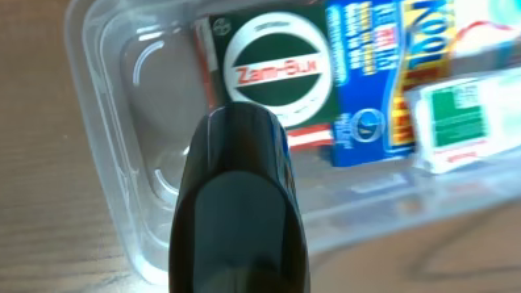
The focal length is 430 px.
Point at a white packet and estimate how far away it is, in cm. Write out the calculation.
Location: (483, 113)
Edges: (498, 71), (517, 146)
Apparent size = sqrt((517 - 498)**2 + (146 - 71)**2) = 77 px
Actual size ~ 4.7 cm
Depth = focal length * actual size / apparent size = 430 * 4.7 / 77 = 26.2 cm
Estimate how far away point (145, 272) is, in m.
0.29
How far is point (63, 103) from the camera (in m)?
0.26
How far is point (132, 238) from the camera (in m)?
0.29
